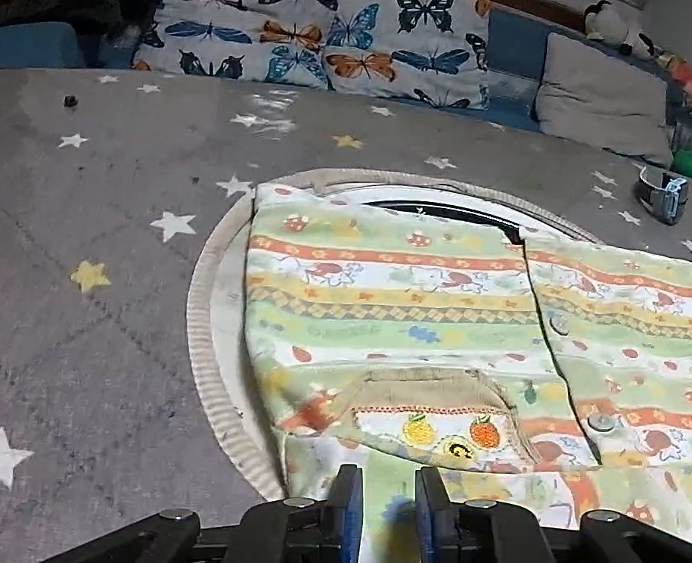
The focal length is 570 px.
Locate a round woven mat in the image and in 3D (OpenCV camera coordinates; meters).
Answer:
(203, 341), at (-0.060, 0.024, 0.229)

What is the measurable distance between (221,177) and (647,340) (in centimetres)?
28.5

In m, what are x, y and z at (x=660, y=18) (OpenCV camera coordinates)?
(1.642, -1.477, 2.456)

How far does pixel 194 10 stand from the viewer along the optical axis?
162.2 centimetres

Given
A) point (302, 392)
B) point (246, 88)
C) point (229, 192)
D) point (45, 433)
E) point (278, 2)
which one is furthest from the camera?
point (278, 2)

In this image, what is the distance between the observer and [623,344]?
292 millimetres

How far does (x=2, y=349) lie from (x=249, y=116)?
1.008ft

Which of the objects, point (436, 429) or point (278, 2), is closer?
point (436, 429)

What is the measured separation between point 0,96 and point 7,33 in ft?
3.12

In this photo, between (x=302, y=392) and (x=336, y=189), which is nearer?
(x=302, y=392)

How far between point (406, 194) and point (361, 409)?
212mm

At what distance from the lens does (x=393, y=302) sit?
0.28m

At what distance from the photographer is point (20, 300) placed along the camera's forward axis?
22.5 cm

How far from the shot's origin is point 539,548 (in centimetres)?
8.1

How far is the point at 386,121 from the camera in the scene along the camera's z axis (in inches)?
20.03

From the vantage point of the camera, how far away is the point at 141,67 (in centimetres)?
153.7

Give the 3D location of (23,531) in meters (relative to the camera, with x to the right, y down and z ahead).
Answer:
(-0.103, 0.074, 0.142)

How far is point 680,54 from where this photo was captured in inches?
91.45
